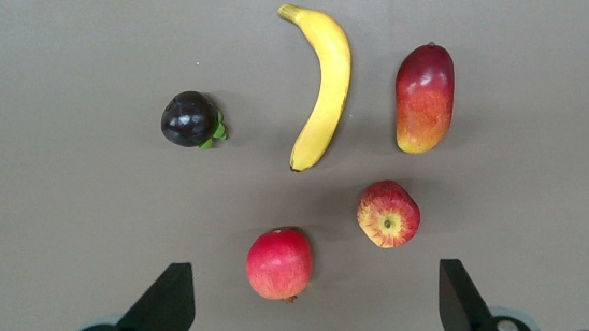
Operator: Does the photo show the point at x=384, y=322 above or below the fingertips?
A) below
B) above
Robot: A)
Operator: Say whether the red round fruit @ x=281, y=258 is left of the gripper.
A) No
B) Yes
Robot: B)
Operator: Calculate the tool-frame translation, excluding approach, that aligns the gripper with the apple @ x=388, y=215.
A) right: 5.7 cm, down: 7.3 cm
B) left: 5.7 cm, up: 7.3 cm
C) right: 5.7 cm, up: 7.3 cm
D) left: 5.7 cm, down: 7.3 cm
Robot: A)
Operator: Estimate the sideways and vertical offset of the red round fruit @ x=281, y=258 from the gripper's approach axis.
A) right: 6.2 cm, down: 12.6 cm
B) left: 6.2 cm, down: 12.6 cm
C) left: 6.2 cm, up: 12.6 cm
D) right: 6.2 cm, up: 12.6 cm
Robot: B)
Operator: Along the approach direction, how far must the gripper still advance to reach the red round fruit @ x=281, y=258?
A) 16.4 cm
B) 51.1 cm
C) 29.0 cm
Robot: C)
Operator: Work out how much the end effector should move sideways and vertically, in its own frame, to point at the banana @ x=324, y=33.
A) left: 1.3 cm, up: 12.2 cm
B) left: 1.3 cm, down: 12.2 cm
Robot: A)
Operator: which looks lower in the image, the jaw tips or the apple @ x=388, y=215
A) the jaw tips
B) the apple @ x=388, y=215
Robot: A)
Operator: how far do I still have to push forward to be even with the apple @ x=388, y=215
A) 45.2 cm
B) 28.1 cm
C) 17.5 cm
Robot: B)
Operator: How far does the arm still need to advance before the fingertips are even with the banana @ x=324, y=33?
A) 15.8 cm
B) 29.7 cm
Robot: B)
